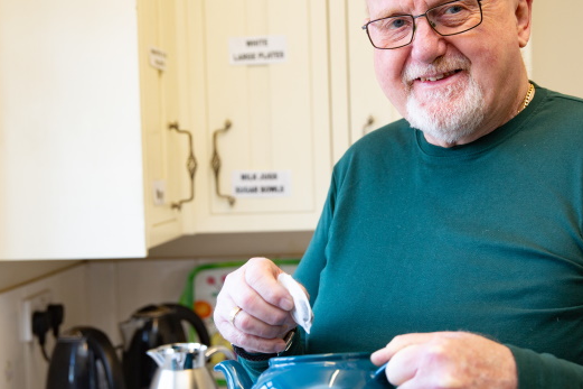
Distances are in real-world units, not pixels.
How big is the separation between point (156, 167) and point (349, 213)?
755 mm

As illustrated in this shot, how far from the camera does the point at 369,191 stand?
1.13 meters

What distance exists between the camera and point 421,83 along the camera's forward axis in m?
1.04

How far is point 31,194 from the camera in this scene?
5.59ft

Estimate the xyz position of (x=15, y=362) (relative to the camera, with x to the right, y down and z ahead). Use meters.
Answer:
(-0.60, 0.36, 1.87)

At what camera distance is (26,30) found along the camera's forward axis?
5.58 feet

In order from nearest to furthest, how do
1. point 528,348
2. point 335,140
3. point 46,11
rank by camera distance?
1. point 528,348
2. point 46,11
3. point 335,140

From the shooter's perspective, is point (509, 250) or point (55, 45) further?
point (55, 45)

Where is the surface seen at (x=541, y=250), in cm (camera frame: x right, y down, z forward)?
(28, 6, 95)

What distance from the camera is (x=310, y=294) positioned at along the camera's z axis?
122cm

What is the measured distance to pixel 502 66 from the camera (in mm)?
1018

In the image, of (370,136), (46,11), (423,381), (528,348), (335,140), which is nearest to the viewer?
(423,381)

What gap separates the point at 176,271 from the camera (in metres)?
2.40

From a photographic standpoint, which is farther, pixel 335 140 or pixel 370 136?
pixel 335 140

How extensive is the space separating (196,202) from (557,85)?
3.32 feet

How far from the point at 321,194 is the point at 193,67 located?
1.40 ft

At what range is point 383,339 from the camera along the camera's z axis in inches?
40.5

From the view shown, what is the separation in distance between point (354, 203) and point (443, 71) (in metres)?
0.22

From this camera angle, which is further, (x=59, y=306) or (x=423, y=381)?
(x=59, y=306)

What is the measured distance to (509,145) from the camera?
1032 mm

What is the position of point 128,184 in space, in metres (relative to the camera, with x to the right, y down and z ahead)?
(-0.32, -0.02, 1.69)

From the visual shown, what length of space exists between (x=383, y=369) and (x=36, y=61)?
1159 mm

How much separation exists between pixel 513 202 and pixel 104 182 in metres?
0.95
